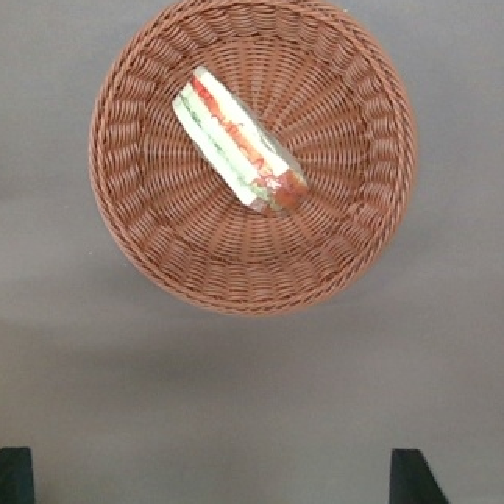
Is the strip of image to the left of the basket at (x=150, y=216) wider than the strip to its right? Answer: no
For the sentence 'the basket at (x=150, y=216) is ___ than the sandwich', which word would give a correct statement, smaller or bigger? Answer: bigger
